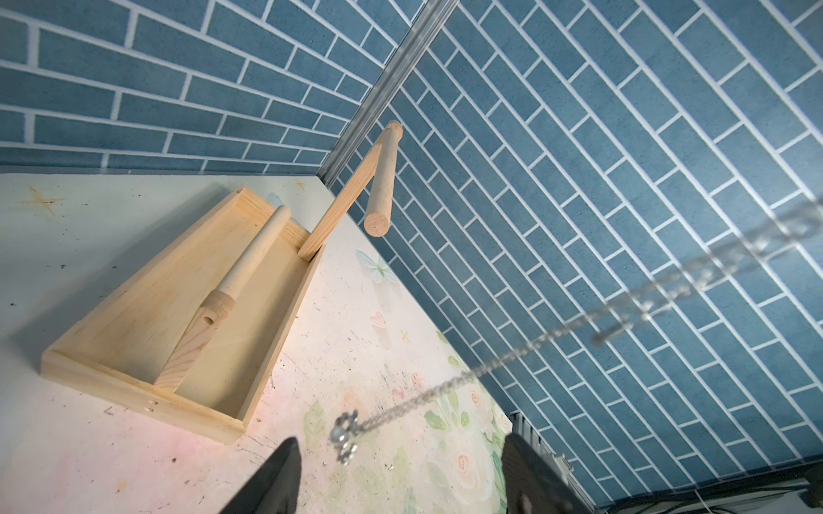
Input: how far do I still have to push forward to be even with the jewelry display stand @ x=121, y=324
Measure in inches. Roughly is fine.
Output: Approximately 6 inches.
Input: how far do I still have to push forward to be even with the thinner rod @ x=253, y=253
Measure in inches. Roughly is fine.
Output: Approximately 6 inches.
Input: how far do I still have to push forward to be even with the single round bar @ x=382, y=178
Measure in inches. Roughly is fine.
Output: Approximately 7 inches.
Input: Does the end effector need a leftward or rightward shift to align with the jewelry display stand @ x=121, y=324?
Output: Easy: left.
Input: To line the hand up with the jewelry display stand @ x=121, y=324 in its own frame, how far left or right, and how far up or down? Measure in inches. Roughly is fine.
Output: The gripper should go 10 inches to the left and 3 inches down.
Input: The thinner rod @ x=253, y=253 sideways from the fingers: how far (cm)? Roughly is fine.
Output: Roughly 12 centimeters to the left.
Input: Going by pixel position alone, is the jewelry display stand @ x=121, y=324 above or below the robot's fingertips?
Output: The jewelry display stand @ x=121, y=324 appears above the robot's fingertips in the frame.
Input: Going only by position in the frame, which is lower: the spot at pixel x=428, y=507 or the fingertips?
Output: In the frame, the spot at pixel x=428, y=507 appears lower than the fingertips.
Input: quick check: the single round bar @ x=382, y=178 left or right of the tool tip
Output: The answer is left.
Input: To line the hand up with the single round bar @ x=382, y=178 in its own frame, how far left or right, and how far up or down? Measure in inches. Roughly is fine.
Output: Aligning the claw with the single round bar @ x=382, y=178 in gripper coordinates takes 1 inch to the left and 2 inches up.
